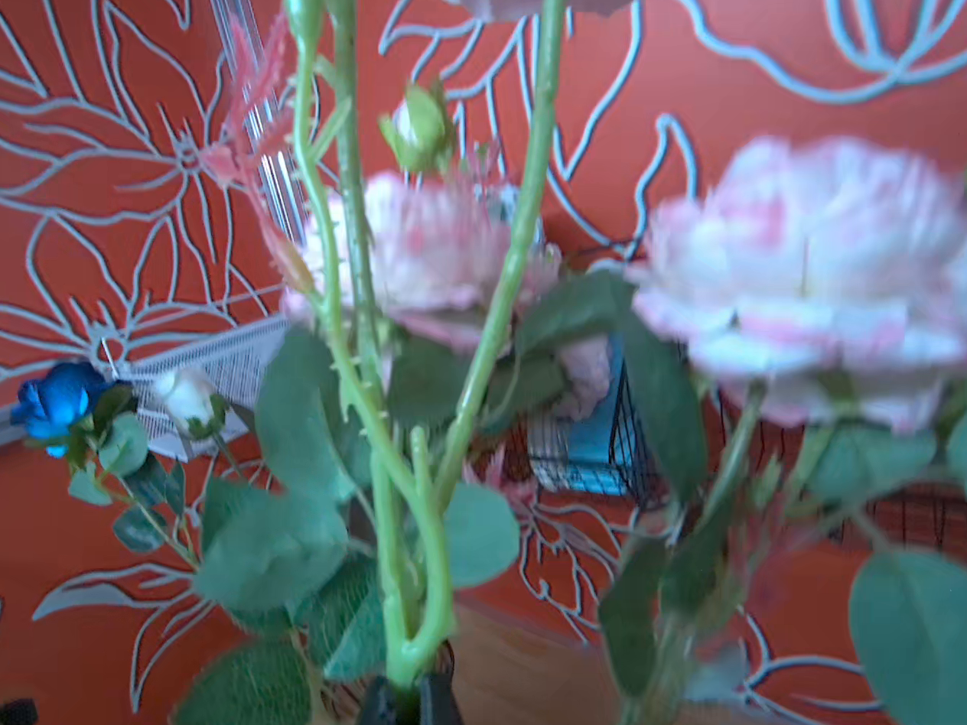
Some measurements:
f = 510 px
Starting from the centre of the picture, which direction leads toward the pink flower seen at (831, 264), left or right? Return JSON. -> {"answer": "right"}
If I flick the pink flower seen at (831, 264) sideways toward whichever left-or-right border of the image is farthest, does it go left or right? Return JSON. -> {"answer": "left"}
